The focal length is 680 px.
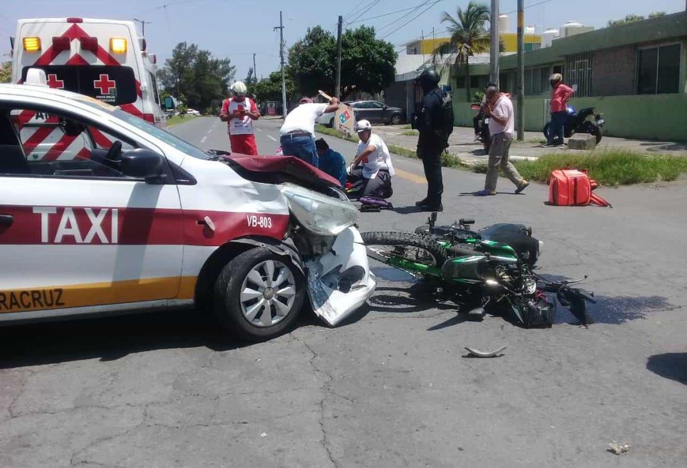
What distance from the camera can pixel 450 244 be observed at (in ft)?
18.2

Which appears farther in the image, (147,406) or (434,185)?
(434,185)

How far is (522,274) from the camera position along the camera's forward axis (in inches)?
213

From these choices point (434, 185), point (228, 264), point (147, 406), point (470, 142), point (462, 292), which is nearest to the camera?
point (147, 406)

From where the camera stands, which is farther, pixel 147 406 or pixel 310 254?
pixel 310 254

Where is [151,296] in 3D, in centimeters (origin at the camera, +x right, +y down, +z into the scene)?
(-130, 42, 462)

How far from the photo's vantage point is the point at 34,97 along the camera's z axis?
452cm

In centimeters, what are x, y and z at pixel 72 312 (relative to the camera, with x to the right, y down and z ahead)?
(-177, 52, 446)

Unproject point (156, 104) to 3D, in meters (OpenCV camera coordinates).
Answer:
(-2.97, -2.04, 10.84)

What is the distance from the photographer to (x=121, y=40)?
360 inches

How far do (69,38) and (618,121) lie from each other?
1826cm

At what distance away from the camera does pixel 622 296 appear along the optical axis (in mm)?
5996

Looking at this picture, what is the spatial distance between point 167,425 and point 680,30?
20.7 metres

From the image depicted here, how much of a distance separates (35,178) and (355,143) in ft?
70.2

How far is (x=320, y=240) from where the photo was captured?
17.5 feet

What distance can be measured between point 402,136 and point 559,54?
23.0 ft

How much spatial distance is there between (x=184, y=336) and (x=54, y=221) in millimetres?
1300

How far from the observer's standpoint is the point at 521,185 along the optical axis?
11531 millimetres

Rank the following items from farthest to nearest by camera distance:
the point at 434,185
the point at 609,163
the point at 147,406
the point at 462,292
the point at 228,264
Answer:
the point at 609,163 → the point at 434,185 → the point at 462,292 → the point at 228,264 → the point at 147,406

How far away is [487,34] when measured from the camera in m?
40.7

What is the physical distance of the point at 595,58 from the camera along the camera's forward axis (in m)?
25.1

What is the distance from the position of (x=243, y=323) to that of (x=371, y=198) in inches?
225

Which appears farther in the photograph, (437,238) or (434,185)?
(434,185)
